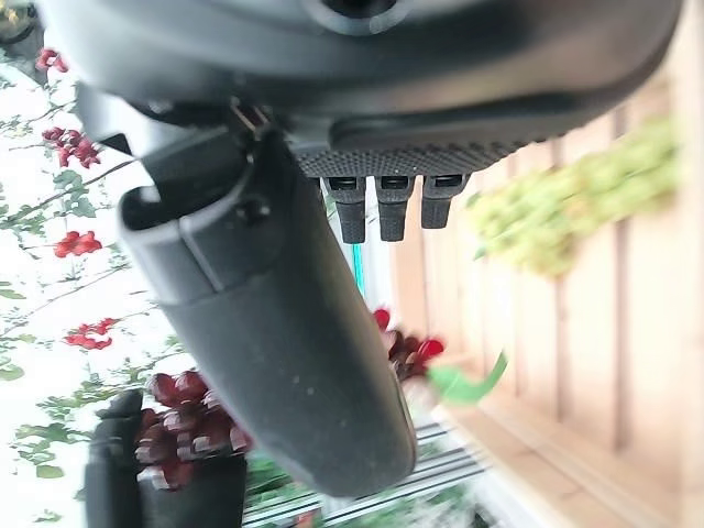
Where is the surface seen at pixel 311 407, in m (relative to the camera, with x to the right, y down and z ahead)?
(-0.008, 0.031, 0.077)

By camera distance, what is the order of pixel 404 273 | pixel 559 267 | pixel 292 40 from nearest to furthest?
pixel 292 40, pixel 559 267, pixel 404 273

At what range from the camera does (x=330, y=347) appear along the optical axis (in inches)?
2.88

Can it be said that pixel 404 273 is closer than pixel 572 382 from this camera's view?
No

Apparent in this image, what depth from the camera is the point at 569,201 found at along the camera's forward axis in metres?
0.32

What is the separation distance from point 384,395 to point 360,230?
0.10 metres

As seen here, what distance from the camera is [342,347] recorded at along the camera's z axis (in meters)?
0.07

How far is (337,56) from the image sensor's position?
45mm

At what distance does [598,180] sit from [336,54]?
1.113 feet

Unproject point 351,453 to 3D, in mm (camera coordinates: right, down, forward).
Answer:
(1, 46, 86)

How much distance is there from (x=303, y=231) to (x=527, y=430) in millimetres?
430

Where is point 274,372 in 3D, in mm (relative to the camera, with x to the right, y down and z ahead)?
(-16, 21, 71)

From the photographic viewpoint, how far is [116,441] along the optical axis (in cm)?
21.0

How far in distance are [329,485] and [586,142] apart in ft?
1.31

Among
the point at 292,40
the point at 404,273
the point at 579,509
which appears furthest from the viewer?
the point at 404,273

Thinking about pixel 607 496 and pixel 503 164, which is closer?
pixel 607 496

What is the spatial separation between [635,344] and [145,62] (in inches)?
16.52

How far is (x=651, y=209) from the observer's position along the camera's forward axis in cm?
28.3

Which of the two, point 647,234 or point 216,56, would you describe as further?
point 647,234

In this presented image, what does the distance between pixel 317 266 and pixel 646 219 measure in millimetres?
359

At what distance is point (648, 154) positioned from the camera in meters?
0.26

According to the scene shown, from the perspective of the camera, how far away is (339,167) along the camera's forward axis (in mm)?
88

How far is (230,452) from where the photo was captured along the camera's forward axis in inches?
8.88
